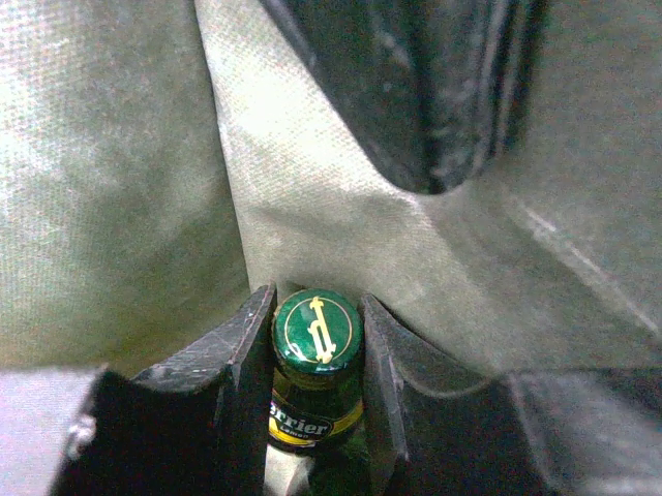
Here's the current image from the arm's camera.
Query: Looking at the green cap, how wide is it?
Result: 1.0 inches.
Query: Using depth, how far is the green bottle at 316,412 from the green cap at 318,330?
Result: 1.2 inches.
